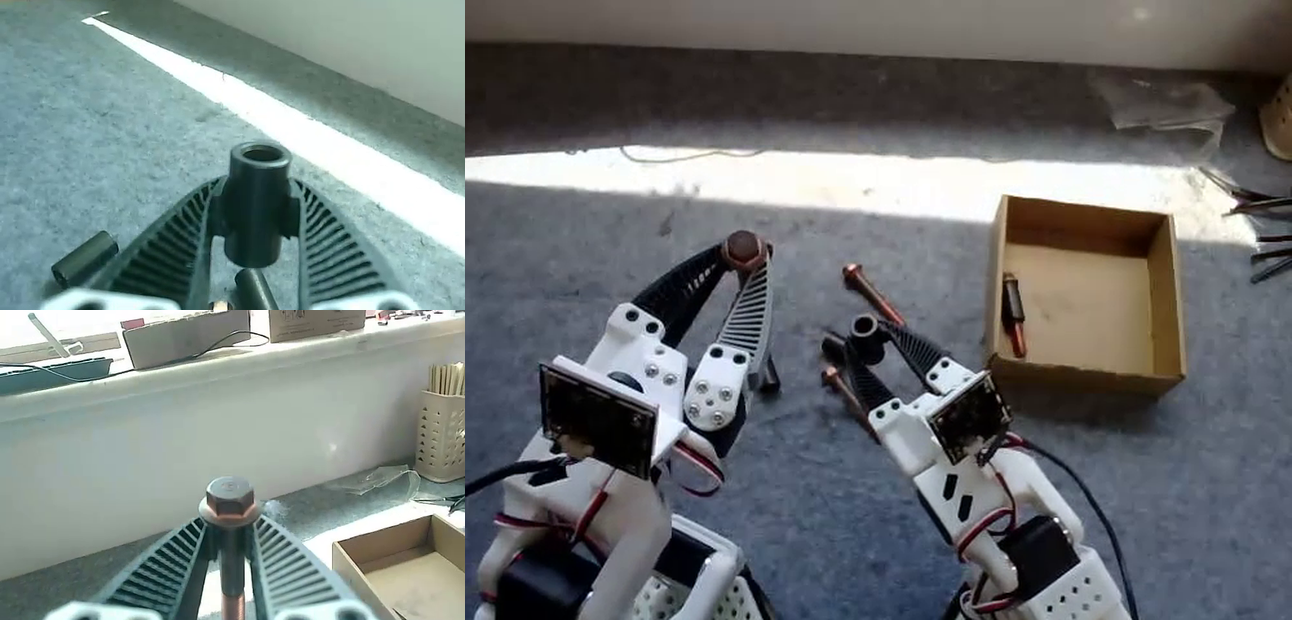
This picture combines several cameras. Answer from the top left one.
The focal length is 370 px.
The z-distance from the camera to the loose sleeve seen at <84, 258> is 22.4 cm.
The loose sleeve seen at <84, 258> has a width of 1.8 cm.
